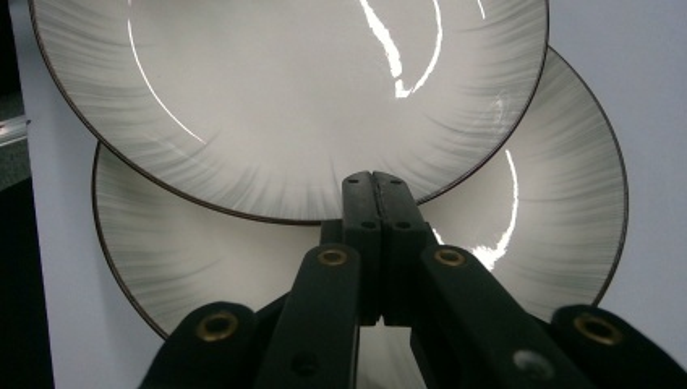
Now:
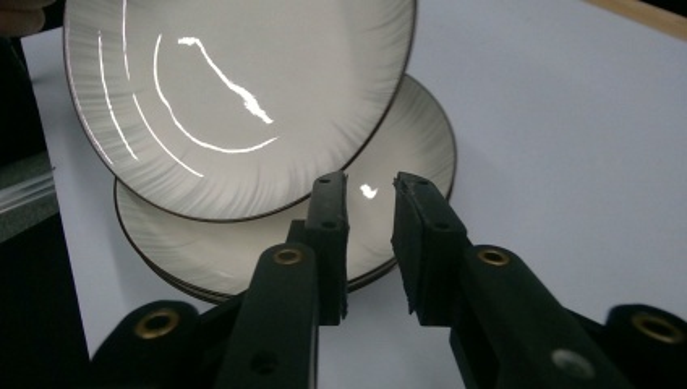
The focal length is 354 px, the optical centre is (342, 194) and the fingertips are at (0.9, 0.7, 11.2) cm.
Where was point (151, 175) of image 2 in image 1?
[168, 158]
